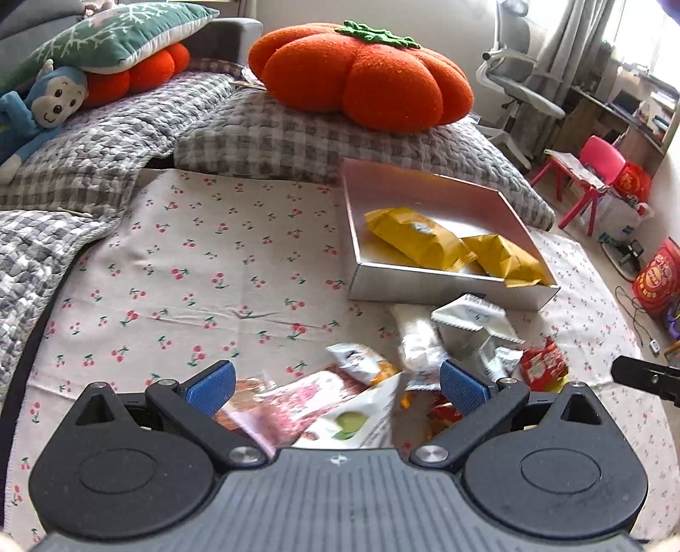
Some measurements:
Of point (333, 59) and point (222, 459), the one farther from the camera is point (333, 59).
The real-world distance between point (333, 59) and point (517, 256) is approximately 33.0 centimetres.
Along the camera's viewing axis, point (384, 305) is 29.9 centimetres out.
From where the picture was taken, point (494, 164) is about 45.3 centimetres away.
